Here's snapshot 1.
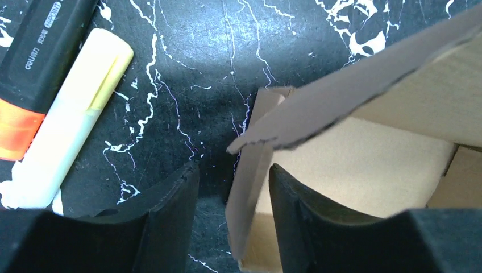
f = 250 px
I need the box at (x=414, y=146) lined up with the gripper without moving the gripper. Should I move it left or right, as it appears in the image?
left
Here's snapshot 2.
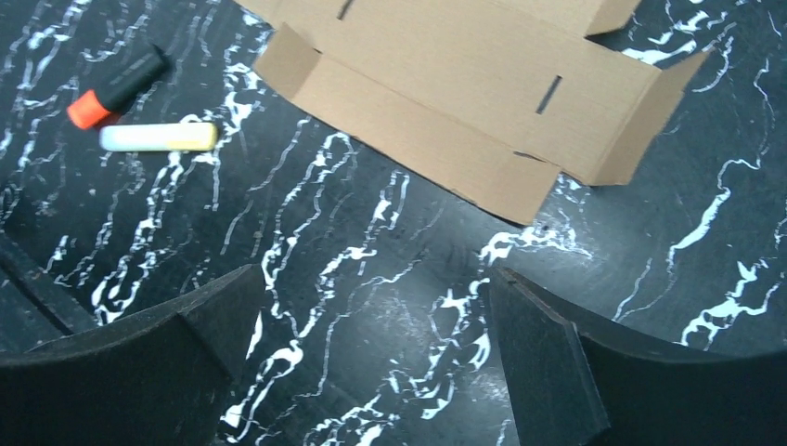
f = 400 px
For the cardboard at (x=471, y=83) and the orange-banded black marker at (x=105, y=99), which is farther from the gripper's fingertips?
orange-banded black marker
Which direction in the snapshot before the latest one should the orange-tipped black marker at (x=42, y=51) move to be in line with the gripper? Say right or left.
right
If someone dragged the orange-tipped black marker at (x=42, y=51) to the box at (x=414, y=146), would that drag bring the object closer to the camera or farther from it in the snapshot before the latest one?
farther
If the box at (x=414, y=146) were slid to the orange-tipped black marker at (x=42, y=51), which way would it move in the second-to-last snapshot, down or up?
up
